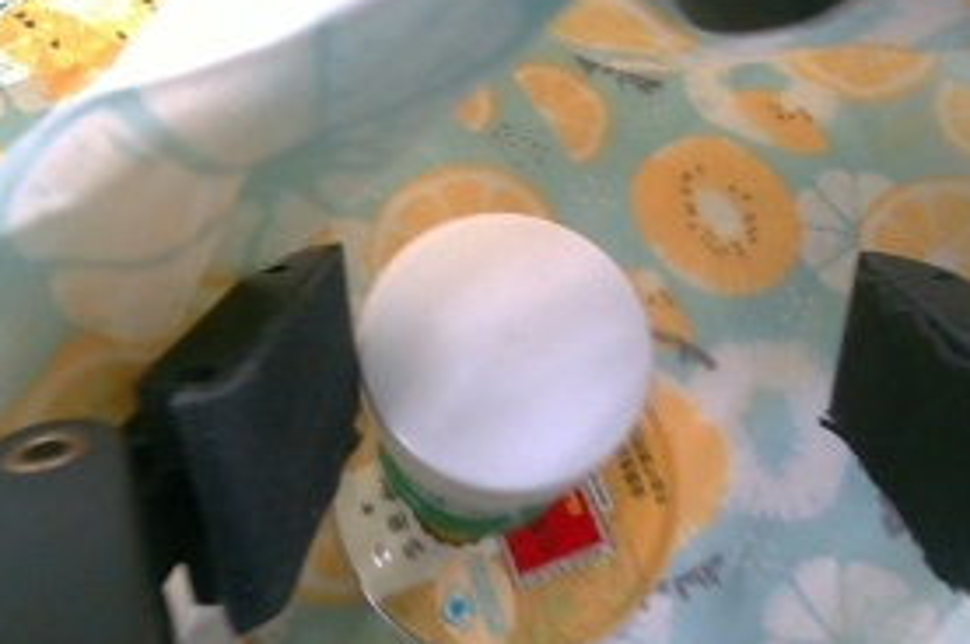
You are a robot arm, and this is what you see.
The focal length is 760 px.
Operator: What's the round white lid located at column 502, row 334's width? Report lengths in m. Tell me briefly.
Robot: It measures about 0.038 metres.
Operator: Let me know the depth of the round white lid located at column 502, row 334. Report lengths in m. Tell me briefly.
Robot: The depth is 0.105 metres.
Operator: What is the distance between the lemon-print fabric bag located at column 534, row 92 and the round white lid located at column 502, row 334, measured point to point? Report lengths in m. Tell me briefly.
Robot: Close to 0.129 metres.
